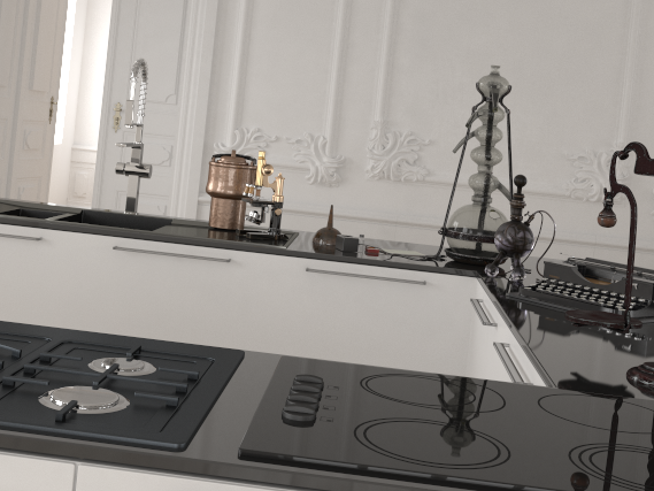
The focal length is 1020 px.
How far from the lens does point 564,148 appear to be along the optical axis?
6.00 m

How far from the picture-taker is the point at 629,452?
1.38 metres

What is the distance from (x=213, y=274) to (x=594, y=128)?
3.46 metres

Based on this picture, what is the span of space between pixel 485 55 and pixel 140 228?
296 centimetres

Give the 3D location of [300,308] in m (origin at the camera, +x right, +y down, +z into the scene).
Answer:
(-0.08, 0.19, 3.22)

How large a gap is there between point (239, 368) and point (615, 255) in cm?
477

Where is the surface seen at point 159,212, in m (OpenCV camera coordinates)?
(-1.12, -0.22, 6.74)

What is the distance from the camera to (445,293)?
3.19m

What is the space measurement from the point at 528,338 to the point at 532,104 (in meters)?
4.06

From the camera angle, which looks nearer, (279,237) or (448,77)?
(279,237)

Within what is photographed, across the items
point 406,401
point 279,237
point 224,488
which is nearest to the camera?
point 224,488

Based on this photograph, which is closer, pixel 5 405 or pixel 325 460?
pixel 325 460

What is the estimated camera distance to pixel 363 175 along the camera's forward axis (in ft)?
20.0

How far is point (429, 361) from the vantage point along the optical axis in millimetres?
3213

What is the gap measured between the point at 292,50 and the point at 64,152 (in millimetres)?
5835

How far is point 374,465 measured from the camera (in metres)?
1.21

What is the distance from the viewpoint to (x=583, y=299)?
2569 mm

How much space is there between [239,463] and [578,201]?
5120mm

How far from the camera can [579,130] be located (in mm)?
5987

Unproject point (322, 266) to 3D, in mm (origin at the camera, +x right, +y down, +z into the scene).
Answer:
(-15, 62, 3200)

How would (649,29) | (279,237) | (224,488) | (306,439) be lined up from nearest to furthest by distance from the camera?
(224,488)
(306,439)
(279,237)
(649,29)

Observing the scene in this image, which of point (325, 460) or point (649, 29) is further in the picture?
point (649, 29)

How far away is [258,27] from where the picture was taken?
6.03 meters
